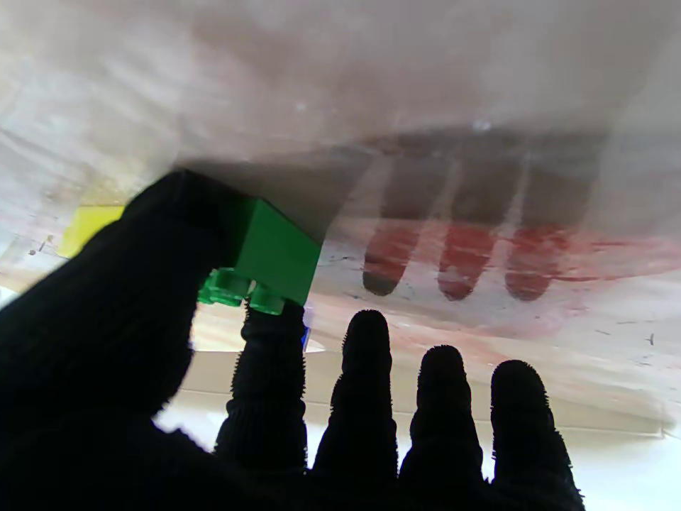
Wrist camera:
| range to pixel [10, 81] (cm) | 7.8 |
| range to pixel [339, 215] (cm) | 10.3 |
| range to pixel [55, 187] (cm) | 13.1 |
| range to pixel [76, 114] (cm) | 8.5 |
| range to pixel [418, 458] (cm) | 11.3 |
| range to pixel [526, 77] (cm) | 5.3 |
| pixel [147, 267] depth from viewpoint (cm) | 6.5 |
